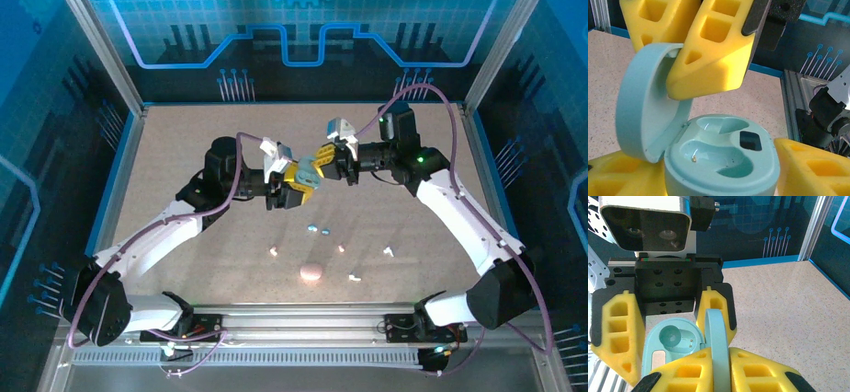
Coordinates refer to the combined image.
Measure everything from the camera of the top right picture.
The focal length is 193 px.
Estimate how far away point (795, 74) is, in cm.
72.4
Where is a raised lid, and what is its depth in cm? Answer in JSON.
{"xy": [643, 102], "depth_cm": 4.9}
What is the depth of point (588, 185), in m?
0.052
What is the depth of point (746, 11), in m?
0.075
